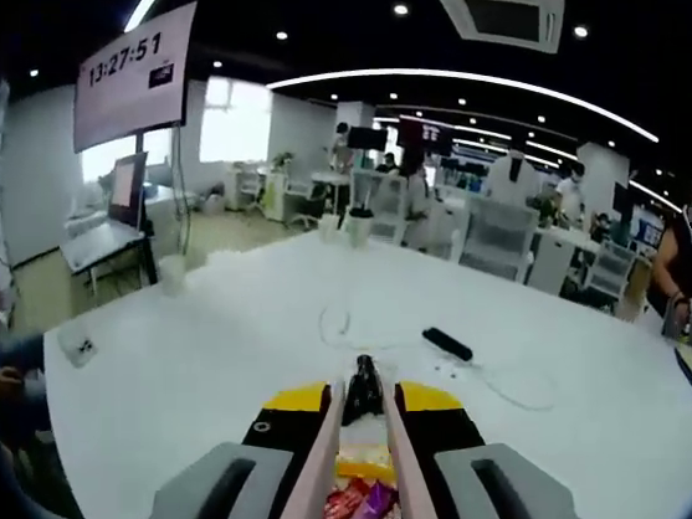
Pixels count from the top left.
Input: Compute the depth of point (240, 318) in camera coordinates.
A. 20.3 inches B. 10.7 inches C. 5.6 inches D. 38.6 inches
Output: A. 20.3 inches
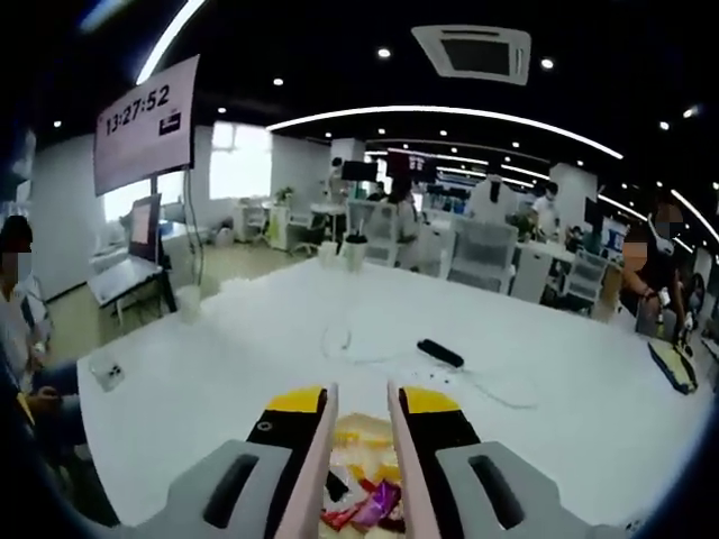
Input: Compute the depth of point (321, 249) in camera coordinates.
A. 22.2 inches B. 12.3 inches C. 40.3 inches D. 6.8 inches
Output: C. 40.3 inches
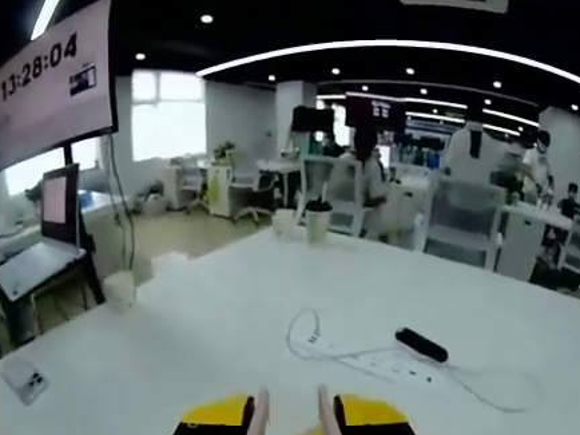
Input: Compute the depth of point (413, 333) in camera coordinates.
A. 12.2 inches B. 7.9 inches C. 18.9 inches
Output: C. 18.9 inches
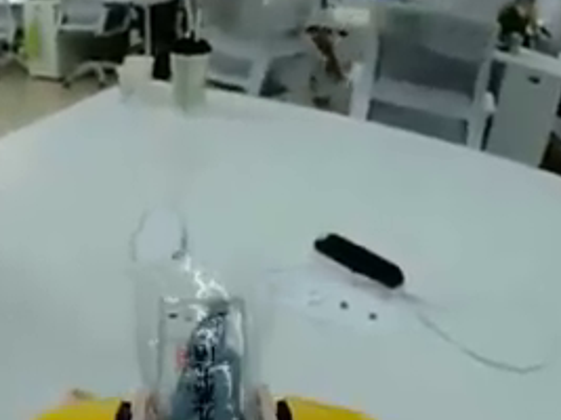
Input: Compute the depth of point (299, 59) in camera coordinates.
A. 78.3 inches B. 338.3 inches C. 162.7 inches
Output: A. 78.3 inches
